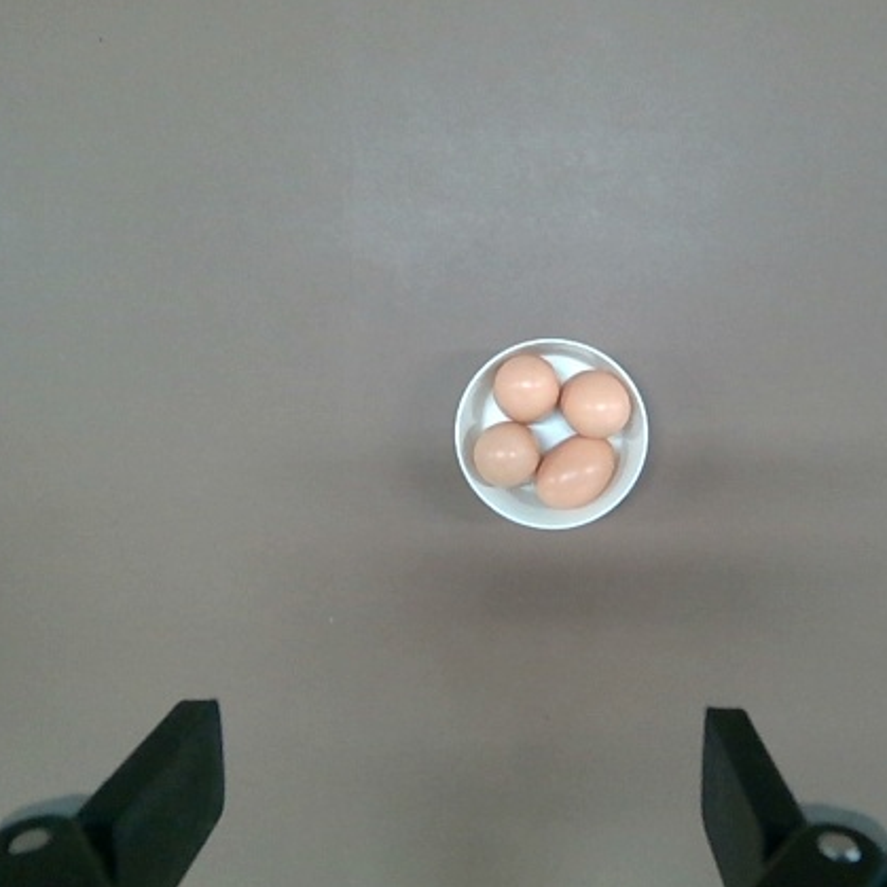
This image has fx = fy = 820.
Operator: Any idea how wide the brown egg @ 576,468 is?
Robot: around 4.6cm
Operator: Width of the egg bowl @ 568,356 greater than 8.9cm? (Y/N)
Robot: Y
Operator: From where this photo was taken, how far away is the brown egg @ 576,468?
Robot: around 50.4cm
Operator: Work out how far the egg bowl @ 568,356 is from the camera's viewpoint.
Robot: around 52.2cm
